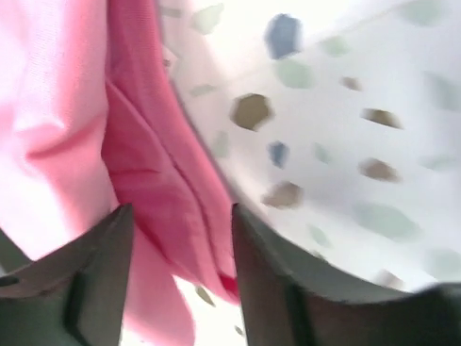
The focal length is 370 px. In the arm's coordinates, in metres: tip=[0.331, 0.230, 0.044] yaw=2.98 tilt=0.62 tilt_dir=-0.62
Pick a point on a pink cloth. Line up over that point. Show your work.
Pink cloth: at (29, 69)
Going straight down, the gripper lands at: (219, 171)
Gap right in the picture ≈ -0.040 m
Gap up in the picture ≈ 0.059 m
Picture right, in the arm's axes = (cos(yaw), sin(yaw)) = (cos(2.98), sin(2.98)) = (-0.987, 0.161)
Picture up, in the arm's axes = (-sin(yaw), cos(yaw)) = (-0.161, -0.987)
Move = gap right × picture right + gap up × picture up = -0.040 × (-0.987, 0.161) + 0.059 × (-0.161, -0.987) = (0.030, -0.065) m
Goal = tip + move = (0.331, 0.230) + (0.030, -0.065) = (0.361, 0.165) m
Distance to move = √(0.030² + (-0.065)²) = 0.072 m
Lined up to begin with (within 0.02 m)? 0.072 ≥ 0.02, so no
